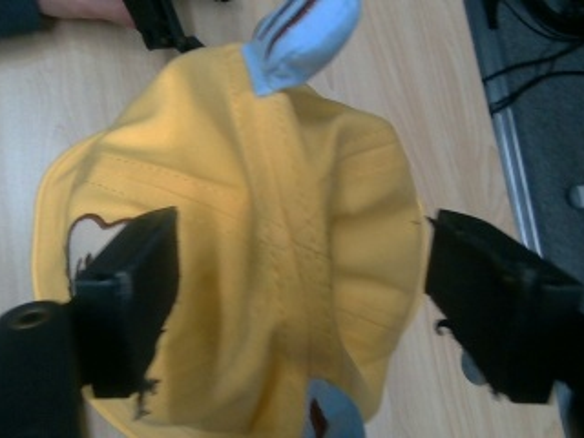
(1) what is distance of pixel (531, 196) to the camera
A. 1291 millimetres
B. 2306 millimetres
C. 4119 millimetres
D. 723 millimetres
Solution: A
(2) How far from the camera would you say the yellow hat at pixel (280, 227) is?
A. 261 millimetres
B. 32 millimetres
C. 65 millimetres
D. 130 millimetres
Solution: D
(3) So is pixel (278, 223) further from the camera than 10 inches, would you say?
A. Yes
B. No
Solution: B
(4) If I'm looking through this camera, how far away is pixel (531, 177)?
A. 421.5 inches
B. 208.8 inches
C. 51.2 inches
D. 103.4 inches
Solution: C
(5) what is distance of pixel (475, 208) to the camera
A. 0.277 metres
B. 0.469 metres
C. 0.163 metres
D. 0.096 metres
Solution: B
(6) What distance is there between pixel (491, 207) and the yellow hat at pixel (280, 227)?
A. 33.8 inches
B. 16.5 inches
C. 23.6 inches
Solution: B
